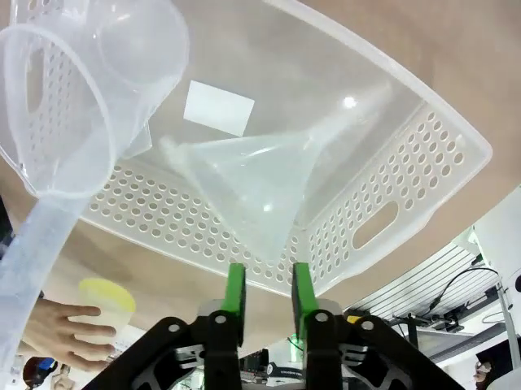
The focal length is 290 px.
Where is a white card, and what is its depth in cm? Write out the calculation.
Location: (217, 107)
Endpoints: (186, 98), (248, 119)
Size in pixels = sqrt((248 - 186)^2 + (119 - 98)^2) = 65 px
Real size ≈ 5.2 cm
Depth = focal length * real size / size in pixels = 290 * 5.2 / 65 = 23.2 cm
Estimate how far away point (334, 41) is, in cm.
17.4
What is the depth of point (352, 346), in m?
0.097
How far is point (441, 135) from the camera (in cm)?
17.1
